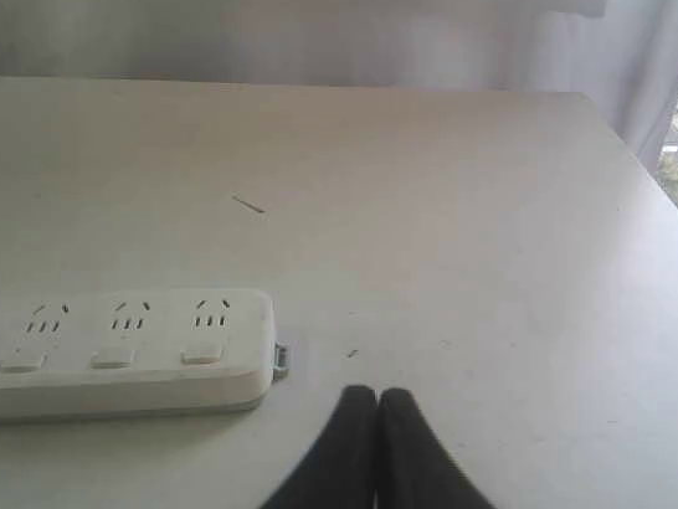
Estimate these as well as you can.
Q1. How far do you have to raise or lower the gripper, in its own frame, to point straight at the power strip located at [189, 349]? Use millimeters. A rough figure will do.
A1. In the gripper's frame, the vertical correction needed to align with the power strip located at [189, 349] is 68 mm down.

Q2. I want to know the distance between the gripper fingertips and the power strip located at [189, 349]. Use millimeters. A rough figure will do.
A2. About 191 mm from the power strip located at [189, 349].

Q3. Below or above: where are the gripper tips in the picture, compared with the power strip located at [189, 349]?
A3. The gripper tips appear below the power strip located at [189, 349] in the picture.

